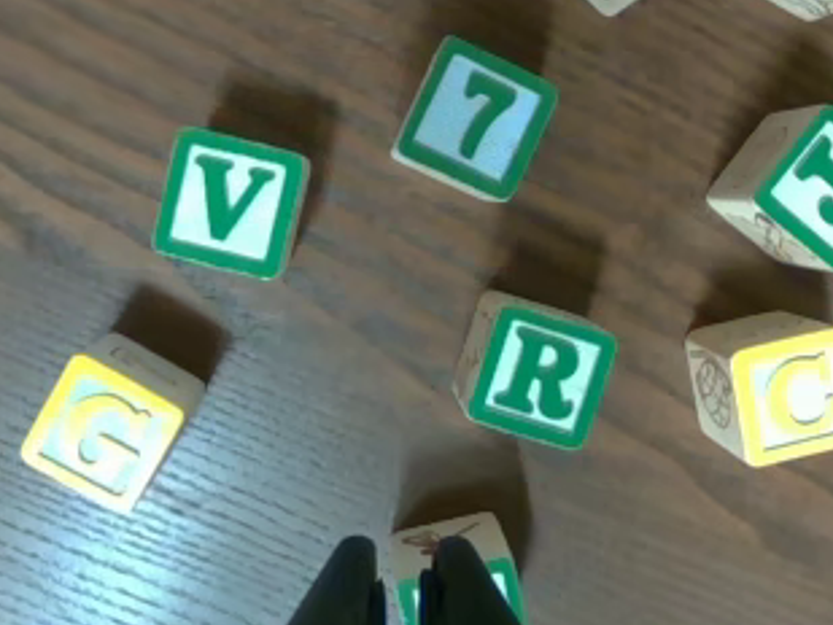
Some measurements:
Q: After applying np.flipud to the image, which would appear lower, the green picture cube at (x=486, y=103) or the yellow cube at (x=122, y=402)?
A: the green picture cube
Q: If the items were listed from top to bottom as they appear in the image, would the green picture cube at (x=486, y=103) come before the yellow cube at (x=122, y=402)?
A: yes
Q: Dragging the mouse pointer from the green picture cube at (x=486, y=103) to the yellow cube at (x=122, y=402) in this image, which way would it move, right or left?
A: left
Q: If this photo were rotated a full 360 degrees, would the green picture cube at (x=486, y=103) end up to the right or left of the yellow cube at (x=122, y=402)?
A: right
